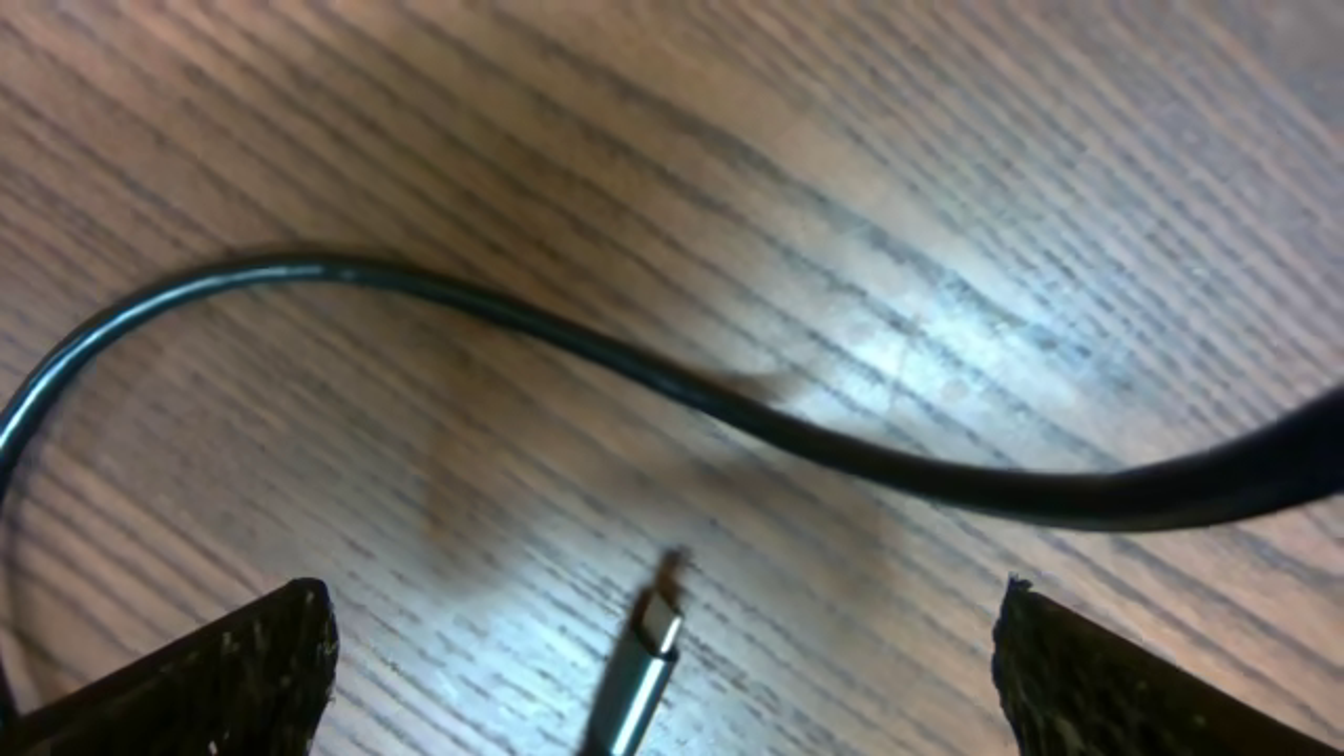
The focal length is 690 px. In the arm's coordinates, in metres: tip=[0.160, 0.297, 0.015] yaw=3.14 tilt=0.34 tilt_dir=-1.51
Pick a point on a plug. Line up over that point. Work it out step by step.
Plug: pixel (637, 670)
Going straight down, the gripper lands at: (672, 552)
Offset right in the picture ≈ -0.006 m
Offset up in the picture ≈ -0.021 m
Picture right, in the arm's axes = (cos(yaw), sin(yaw)) = (cos(3.14), sin(3.14)) = (-1.000, 0.002)
Picture up, in the arm's axes = (-sin(yaw), cos(yaw)) = (-0.002, -1.000)
Move = offset right · picture right + offset up · picture up = -0.006 · (-1.000, 0.002) + (-0.021) · (-0.002, -1.000) = (0.006, 0.021) m
New position = tip + move = (0.160, 0.297) + (0.006, 0.021) = (0.166, 0.318) m
Length of the move = √(0.006² + 0.021²) = 0.022 m
Lined up to begin with (within 0.02 m)? 0.022 ≥ 0.02, so no
